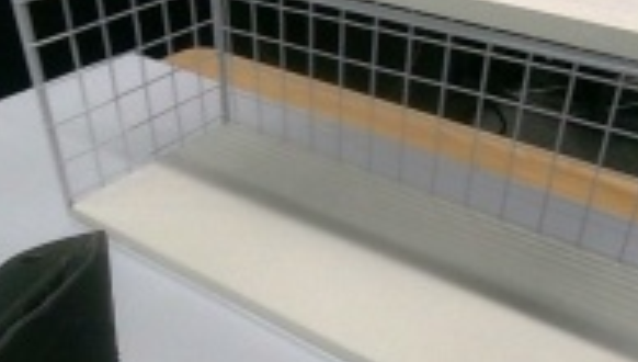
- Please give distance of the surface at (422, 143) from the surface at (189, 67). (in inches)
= 10.8
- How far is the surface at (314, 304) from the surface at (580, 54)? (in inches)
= 8.3
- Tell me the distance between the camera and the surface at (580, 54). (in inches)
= 9.1
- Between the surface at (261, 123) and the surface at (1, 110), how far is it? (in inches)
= 9.2
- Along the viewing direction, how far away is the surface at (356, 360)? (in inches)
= 14.2
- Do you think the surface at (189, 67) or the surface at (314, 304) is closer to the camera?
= surface at (314, 304)
